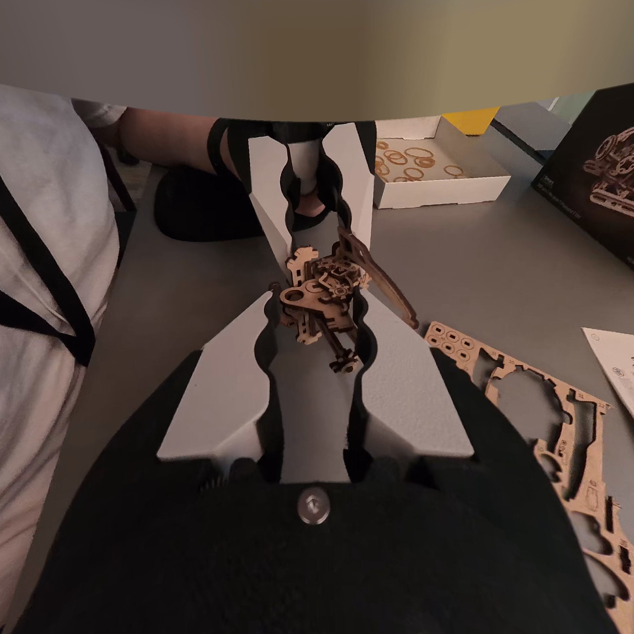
1. Is it the surface at x=213, y=417 or the surface at x=569, y=293 that's closer to the camera?
surface at x=213, y=417
2. closer to camera: the surface at x=251, y=585 or the surface at x=519, y=124?
surface at x=251, y=585
3. checking depth order, the surface at x=418, y=422 or the surface at x=23, y=116 nearer the camera?
surface at x=418, y=422
4. Please tell me the depth of the surface at x=72, y=397 as seen from the camera. In inches, please. Just the number.
7.4
